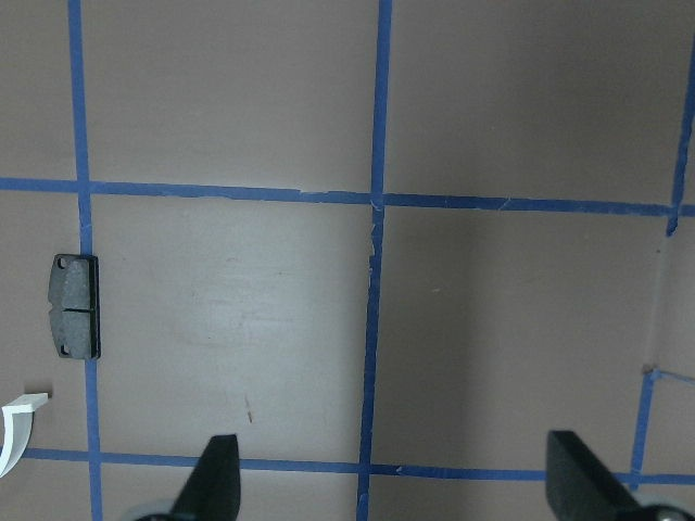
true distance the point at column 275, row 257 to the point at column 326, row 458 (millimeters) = 186
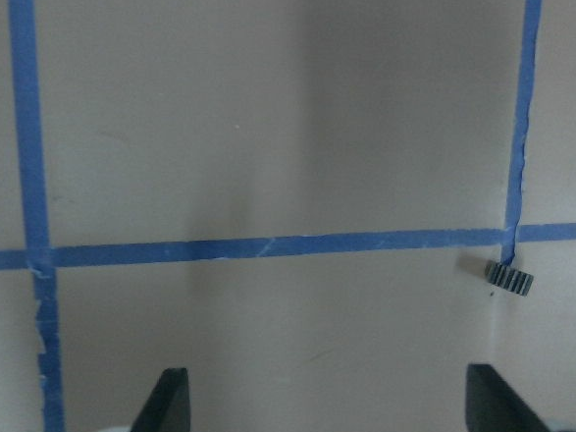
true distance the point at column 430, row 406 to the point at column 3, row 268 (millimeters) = 237
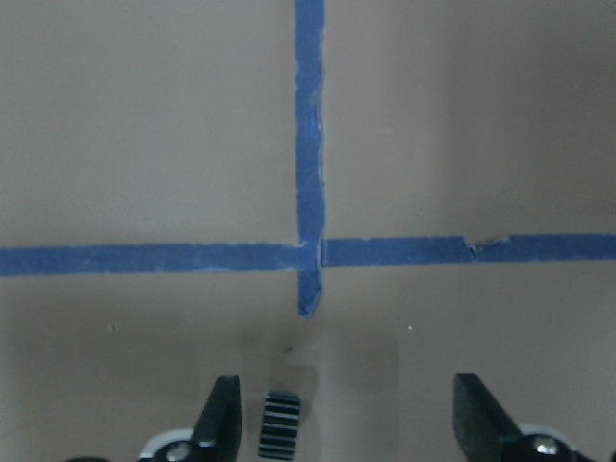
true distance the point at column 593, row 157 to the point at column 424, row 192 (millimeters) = 62
